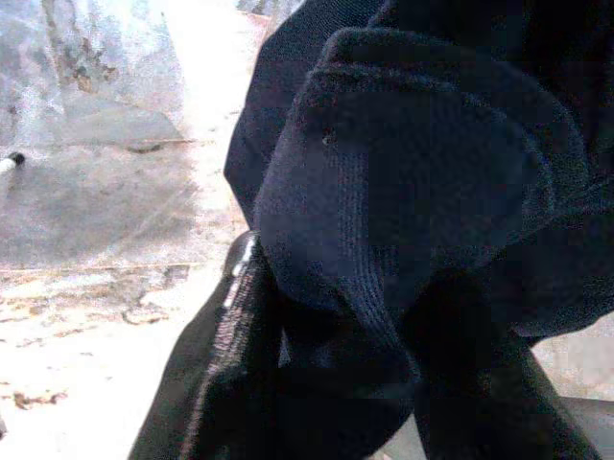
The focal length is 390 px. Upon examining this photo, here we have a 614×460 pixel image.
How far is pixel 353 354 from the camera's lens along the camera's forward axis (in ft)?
0.23

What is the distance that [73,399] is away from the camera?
2.383ft

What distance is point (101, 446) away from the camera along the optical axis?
2.298 feet

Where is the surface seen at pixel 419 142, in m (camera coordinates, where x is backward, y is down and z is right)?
(-0.060, -0.013, 0.016)

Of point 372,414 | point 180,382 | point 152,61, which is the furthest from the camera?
point 152,61

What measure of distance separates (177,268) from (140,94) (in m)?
0.48

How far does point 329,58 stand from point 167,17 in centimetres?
122.7

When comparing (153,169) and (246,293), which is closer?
(246,293)

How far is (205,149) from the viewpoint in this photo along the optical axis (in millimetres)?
930

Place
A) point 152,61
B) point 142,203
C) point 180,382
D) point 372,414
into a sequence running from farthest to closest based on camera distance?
point 152,61 → point 142,203 → point 372,414 → point 180,382

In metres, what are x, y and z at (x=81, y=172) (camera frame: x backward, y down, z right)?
(-0.899, -0.132, -0.535)

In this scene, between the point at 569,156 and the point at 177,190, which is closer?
the point at 569,156

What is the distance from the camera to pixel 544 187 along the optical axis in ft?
0.23

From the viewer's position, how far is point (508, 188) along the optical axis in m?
0.07

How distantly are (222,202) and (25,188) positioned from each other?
1.471 feet

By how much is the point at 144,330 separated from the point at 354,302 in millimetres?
811

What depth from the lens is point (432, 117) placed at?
0.201 ft

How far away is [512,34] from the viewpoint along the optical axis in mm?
68

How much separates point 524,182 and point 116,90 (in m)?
1.11

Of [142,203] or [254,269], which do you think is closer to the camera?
[254,269]

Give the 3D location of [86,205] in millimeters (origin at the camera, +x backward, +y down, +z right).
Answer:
(-870, -52, -505)

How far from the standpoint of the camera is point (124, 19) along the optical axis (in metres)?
1.07
